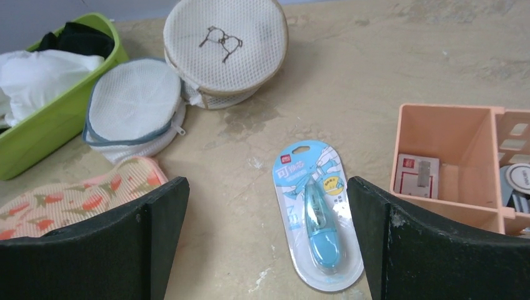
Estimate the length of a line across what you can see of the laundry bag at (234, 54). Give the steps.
True size ~ 15.3 cm
Endpoints: (165, 54), (285, 54)
Size in the image = 285 - 165 = 120 px
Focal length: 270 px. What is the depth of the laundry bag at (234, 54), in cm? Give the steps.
Depth = focal length * true size / size in the image = 270 * 15.3 / 120 = 34.4 cm
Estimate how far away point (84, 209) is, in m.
0.318
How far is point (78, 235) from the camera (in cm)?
7.0
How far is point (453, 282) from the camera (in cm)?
6.5
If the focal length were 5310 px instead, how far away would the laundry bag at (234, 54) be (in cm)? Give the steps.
Depth = focal length * true size / size in the image = 5310 * 15.3 / 120 = 677.0 cm
